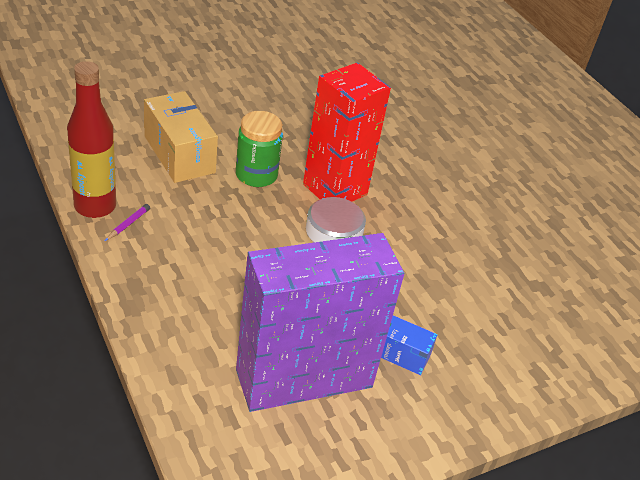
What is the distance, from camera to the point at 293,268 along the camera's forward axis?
93.7 cm

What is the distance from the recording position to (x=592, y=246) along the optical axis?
1346 mm

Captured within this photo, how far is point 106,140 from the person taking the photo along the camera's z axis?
3.846 feet

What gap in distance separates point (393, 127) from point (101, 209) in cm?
52.8

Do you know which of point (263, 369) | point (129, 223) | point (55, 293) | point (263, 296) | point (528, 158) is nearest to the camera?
point (263, 296)

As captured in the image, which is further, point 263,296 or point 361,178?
point 361,178

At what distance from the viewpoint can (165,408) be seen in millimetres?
1036

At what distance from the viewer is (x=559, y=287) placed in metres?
1.271

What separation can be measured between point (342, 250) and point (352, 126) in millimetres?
311

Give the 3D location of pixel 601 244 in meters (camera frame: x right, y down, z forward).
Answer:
(0.433, 0.007, 1.352)

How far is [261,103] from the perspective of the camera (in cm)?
150.6

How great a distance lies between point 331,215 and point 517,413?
0.381 meters

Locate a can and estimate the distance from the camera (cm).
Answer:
(334, 220), 126.0 cm

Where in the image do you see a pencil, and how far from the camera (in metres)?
(129, 221), 1.243 metres

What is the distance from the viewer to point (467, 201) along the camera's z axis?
1386 millimetres

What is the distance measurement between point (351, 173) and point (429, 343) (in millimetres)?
314

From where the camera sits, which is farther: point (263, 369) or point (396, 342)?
point (396, 342)

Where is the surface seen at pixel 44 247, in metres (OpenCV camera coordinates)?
(-0.638, 0.017, 2.036)

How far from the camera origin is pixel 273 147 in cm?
129.4
